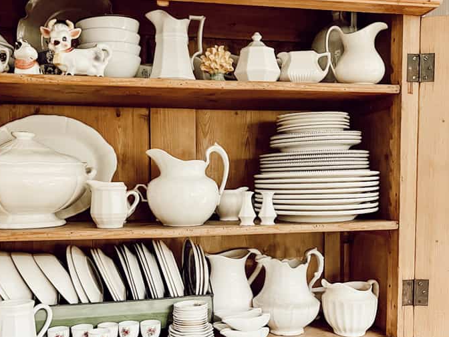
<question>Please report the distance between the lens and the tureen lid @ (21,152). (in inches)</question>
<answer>From the lens, the tureen lid @ (21,152) is about 62.1 in away.</answer>
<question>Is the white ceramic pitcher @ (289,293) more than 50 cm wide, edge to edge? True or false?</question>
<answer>False.</answer>
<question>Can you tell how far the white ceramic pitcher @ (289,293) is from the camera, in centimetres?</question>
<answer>In this image, the depth of the white ceramic pitcher @ (289,293) is roughly 175.9 cm.</answer>
